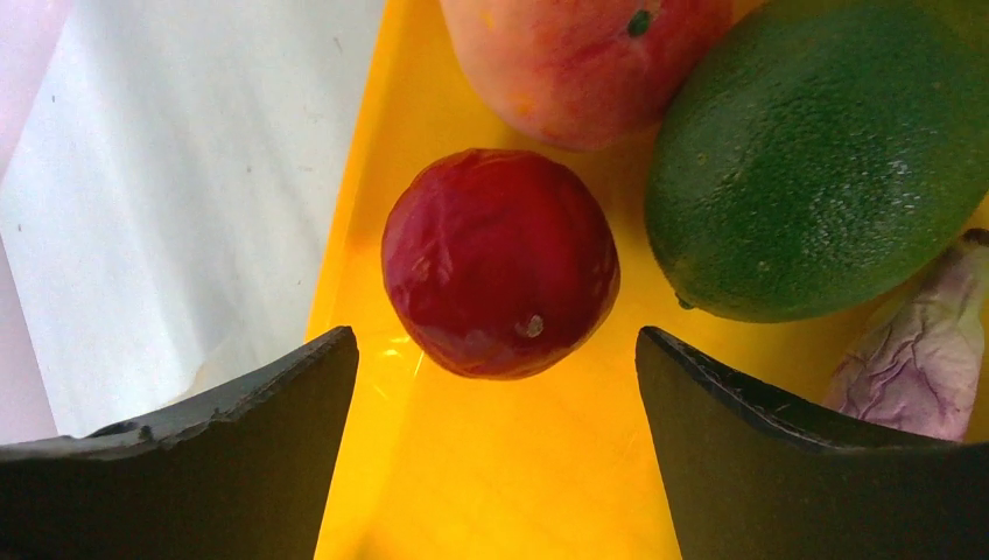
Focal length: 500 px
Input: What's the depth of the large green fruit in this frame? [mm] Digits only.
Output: 97
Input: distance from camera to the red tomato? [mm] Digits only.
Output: 130
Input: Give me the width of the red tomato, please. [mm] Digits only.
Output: 65
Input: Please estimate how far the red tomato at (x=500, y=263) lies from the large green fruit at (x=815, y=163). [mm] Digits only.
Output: 72
